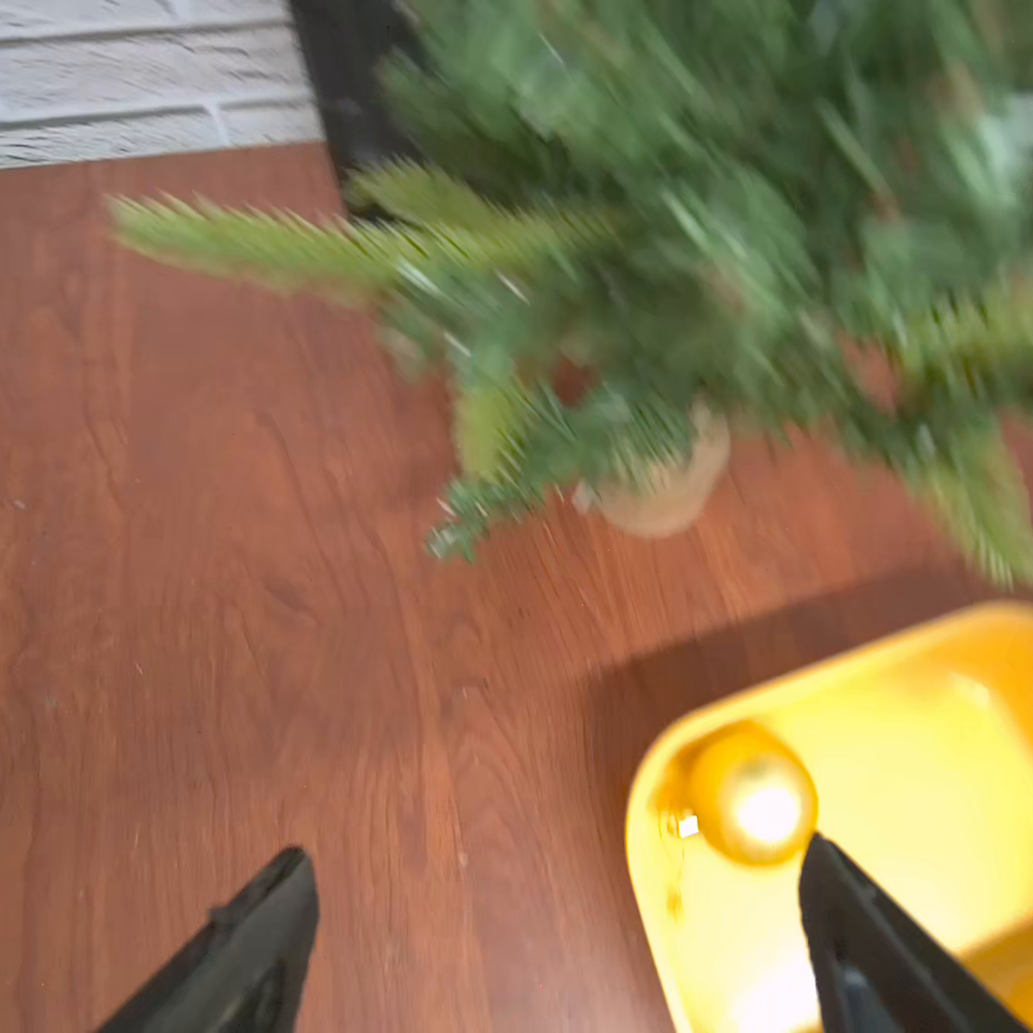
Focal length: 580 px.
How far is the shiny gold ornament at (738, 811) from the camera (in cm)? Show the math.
True size ≈ 5.2 cm
Edges: (708, 842), (795, 755)
Size in pixels = √((795 − 708)² + (842 − 755)²) = 123 px
Distance = focal length × true size / size in pixels = 580 × 5.2 / 123 = 24.5 cm
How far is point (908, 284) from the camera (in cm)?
10.8
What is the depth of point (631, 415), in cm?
18.6
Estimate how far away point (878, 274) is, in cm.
10.8
